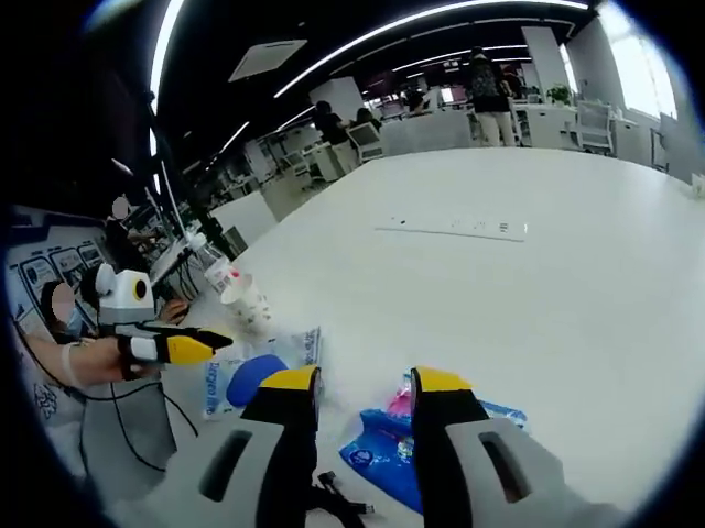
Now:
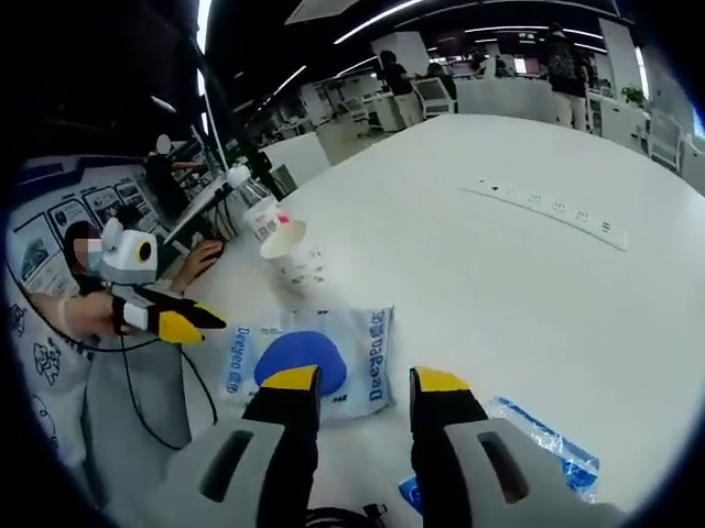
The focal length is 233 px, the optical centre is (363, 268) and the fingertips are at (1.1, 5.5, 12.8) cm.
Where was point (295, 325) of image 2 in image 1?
[254, 352]
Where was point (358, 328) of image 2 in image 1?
[298, 347]
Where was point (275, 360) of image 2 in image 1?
[242, 383]
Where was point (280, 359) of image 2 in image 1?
[246, 381]
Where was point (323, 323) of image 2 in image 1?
[273, 348]
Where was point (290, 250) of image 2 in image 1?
[243, 294]
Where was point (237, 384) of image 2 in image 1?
[214, 406]
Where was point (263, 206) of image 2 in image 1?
[219, 264]
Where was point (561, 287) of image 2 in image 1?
[459, 287]
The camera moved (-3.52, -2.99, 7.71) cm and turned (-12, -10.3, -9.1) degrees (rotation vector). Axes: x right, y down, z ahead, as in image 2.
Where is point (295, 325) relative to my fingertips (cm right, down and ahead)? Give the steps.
Same point in image 1: (254, 352)
Lens distortion: too large to triangulate
Depth by eye ≈ 25.3 cm
Right of the camera ≈ -7.7 cm
Down from the camera ≈ 6.5 cm
Offset = (right, down, depth) − fingertips = (-7.7, 6.5, 25.3) − (1.1, 5.5, 12.8) = (-8.8, 1.0, 12.5) cm
Is that point where the fingertips would close? no
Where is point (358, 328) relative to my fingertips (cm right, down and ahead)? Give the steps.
Same point in image 1: (298, 347)
Lens distortion: too large to triangulate
Depth by eye ≈ 22.3 cm
Right of the camera ≈ -0.5 cm
Down from the camera ≈ 5.9 cm
Offset = (right, down, depth) − fingertips = (-0.5, 5.9, 22.3) − (1.1, 5.5, 12.8) = (-1.6, 0.4, 9.5) cm
Is that point where the fingertips would close? no
